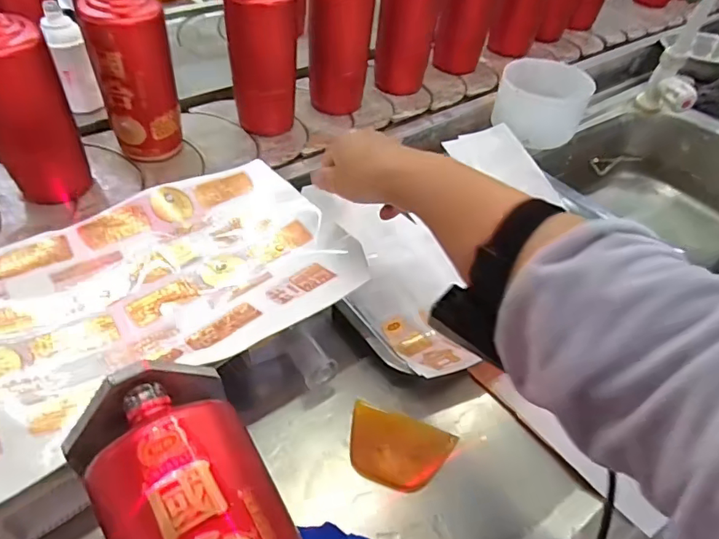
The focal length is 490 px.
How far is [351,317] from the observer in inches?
18.49

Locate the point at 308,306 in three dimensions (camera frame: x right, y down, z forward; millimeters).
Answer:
(-43, 31, 411)

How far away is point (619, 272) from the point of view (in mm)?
248

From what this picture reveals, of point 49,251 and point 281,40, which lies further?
point 281,40

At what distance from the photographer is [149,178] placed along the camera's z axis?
0.589 meters

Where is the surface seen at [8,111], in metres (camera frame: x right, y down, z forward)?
(-0.338, -0.152, 0.473)

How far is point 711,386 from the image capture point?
20.4 cm

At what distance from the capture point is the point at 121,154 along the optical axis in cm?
60.6

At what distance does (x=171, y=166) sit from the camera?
2.013 feet

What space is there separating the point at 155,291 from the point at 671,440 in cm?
38.2

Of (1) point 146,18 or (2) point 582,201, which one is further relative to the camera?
(2) point 582,201

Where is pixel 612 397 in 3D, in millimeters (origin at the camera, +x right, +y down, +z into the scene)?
(124, 63, 244)

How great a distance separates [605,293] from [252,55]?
516 mm

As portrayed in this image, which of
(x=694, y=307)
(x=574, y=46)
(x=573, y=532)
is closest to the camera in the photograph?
(x=694, y=307)

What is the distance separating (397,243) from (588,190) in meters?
0.500

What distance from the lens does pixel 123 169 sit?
594 millimetres

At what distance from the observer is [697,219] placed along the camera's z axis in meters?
0.826

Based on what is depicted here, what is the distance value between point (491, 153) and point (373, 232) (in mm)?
226

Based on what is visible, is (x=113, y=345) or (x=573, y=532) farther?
(x=113, y=345)

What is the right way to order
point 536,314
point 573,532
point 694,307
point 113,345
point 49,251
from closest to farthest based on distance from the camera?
point 694,307 < point 536,314 < point 573,532 < point 113,345 < point 49,251

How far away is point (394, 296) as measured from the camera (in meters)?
0.519

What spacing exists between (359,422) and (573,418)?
0.187 metres

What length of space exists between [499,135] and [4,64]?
57.4 cm
